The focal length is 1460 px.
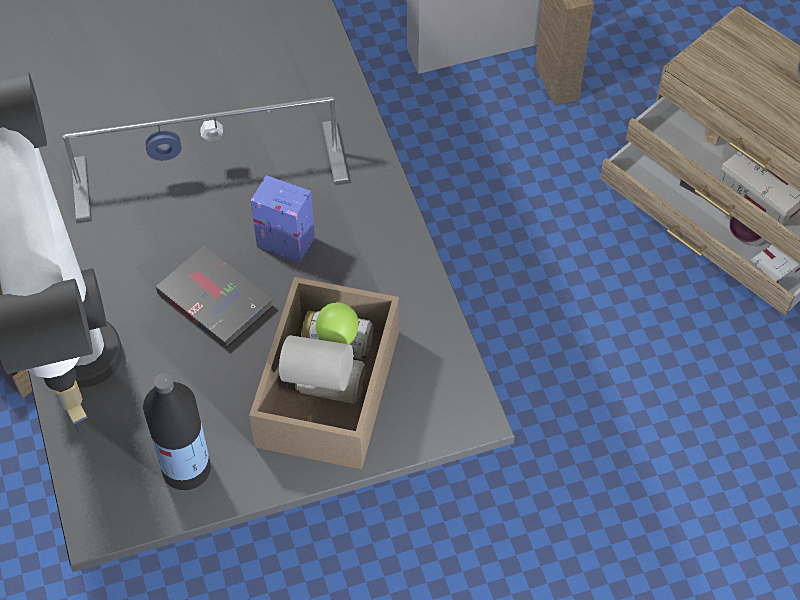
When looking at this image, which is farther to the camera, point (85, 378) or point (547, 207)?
point (547, 207)

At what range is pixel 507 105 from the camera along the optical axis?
427.6cm

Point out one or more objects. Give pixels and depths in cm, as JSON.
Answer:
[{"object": "bottle", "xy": [177, 433], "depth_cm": 242.9}, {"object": "mug", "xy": [316, 362], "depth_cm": 255.9}]

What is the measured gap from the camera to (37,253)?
6.534 ft

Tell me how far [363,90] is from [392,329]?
672 millimetres

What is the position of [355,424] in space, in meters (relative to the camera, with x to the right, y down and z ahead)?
(-0.081, 0.228, 2.673)

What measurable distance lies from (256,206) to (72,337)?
86.3 centimetres

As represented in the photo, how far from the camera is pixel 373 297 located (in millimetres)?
2687

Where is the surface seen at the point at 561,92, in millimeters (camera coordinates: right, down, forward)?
(467, -601, 4229)

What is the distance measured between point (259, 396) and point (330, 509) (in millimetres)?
1052

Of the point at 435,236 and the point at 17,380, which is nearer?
the point at 17,380

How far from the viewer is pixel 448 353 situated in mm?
2761

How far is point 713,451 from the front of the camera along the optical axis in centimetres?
365.2

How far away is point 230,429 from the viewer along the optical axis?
8.761 ft

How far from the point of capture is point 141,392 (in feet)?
8.900

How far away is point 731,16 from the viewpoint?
12.666 ft

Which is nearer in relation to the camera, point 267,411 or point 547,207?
point 267,411

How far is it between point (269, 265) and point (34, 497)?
3.616 ft
